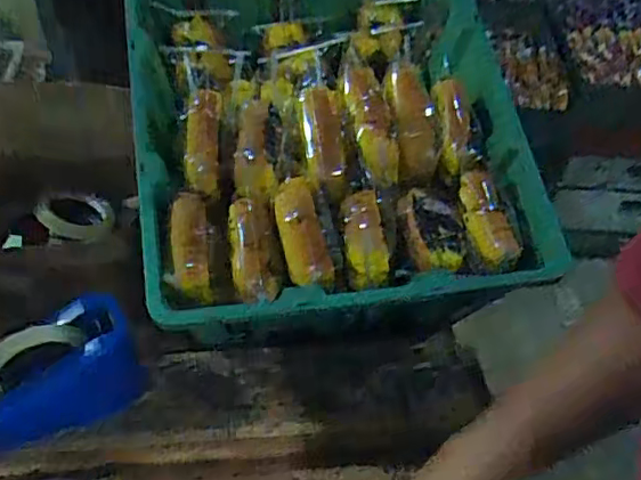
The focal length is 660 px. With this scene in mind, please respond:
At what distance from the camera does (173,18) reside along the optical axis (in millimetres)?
835

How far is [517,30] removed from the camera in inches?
86.10

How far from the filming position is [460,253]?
0.646 metres

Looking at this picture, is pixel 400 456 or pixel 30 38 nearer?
pixel 400 456

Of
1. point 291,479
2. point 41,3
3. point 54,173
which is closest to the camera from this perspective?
point 291,479

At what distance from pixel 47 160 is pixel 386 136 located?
18.32 inches

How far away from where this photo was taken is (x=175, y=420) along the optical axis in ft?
2.102

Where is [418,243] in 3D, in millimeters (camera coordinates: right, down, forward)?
(94, 4, 645)

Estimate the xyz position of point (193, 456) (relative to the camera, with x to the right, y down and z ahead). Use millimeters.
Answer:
(-128, 218, 653)

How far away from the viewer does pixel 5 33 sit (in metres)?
2.002

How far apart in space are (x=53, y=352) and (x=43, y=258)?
13.7 cm

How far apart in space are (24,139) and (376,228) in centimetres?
49.0

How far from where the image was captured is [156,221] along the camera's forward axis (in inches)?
23.95

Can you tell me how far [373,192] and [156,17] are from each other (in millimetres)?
368

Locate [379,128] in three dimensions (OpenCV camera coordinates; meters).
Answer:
(0.060, -0.114, 0.687)

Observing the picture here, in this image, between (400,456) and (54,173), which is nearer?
(400,456)

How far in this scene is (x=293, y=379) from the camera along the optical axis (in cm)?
68.7

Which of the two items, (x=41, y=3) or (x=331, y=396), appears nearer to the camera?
(x=331, y=396)

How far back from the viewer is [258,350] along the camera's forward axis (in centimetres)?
70.3

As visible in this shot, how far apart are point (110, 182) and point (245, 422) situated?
16.50 inches

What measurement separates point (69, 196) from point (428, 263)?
1.630ft

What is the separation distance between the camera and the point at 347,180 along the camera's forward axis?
0.671 meters

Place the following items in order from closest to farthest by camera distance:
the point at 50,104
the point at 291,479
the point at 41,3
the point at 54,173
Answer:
the point at 291,479 → the point at 50,104 → the point at 54,173 → the point at 41,3
